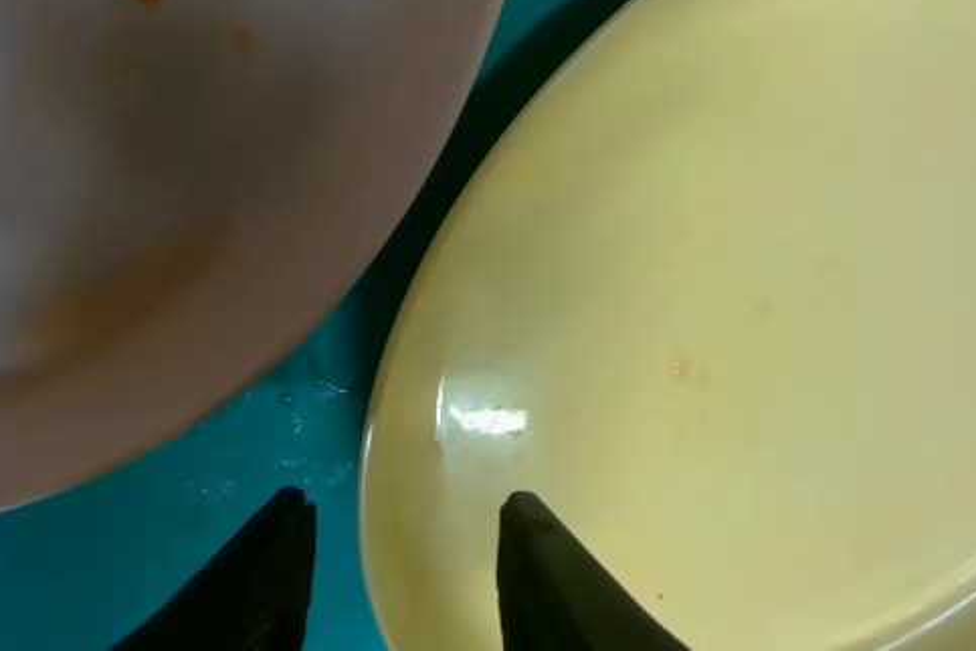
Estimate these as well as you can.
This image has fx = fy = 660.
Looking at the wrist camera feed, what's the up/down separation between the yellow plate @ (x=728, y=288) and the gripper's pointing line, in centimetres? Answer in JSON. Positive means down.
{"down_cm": -2.4}
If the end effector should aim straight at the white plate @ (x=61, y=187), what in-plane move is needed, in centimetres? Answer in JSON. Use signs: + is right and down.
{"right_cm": -5.0, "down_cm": -4.3}
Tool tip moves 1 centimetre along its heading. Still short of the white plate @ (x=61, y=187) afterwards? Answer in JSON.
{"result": true}
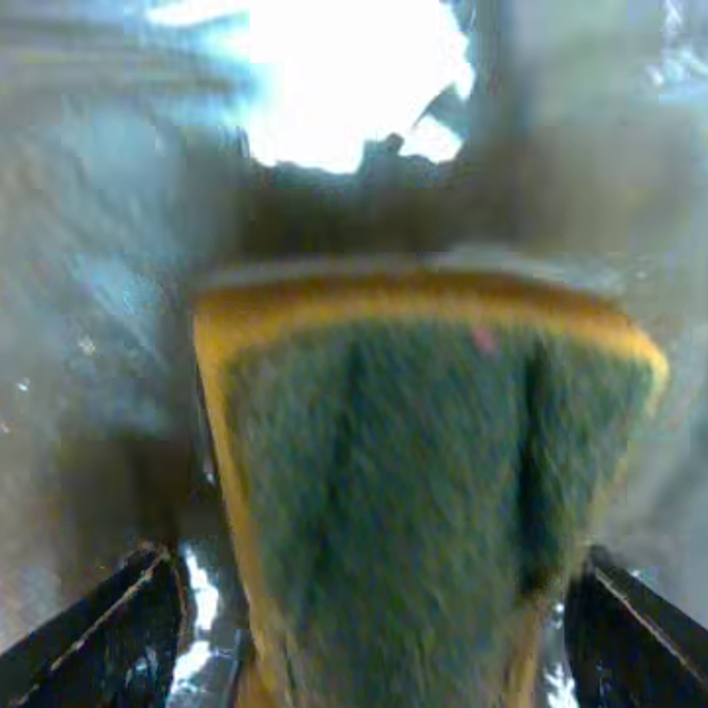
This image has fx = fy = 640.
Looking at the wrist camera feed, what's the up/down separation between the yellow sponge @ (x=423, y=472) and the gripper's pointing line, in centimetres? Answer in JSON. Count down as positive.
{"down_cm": -2.8}
